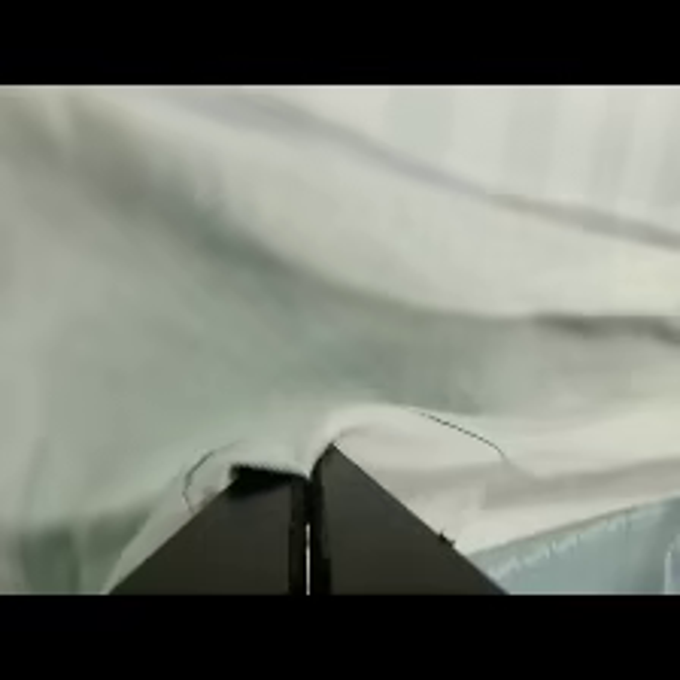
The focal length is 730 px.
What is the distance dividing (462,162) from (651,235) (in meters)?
0.195

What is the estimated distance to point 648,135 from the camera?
16.76 inches

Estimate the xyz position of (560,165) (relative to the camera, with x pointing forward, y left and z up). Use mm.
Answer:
(374, -125, 96)

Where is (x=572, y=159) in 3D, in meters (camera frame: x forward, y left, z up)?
(0.379, -0.133, 0.100)

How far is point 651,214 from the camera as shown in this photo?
1.474ft

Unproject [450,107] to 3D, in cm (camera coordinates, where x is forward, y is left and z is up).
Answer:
(31.0, -5.7, 10.4)

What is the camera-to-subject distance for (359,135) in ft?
0.922

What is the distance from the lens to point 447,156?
317 mm

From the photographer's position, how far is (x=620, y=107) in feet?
1.301

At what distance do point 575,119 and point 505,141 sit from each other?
0.058 meters

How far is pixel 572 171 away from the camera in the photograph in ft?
1.253

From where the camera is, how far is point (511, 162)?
347 millimetres

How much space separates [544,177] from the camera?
1.207 feet

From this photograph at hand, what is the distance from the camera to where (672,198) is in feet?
1.516
